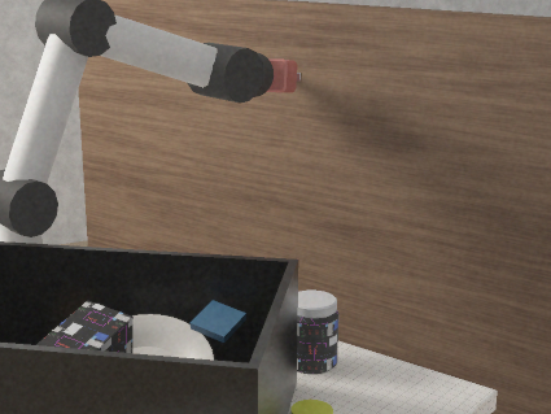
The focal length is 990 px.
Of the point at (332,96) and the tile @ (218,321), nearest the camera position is the tile @ (218,321).
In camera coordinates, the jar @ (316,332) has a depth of 1.26 m.
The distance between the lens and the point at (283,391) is 1.13 m.
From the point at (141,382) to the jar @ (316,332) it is 0.36 m.
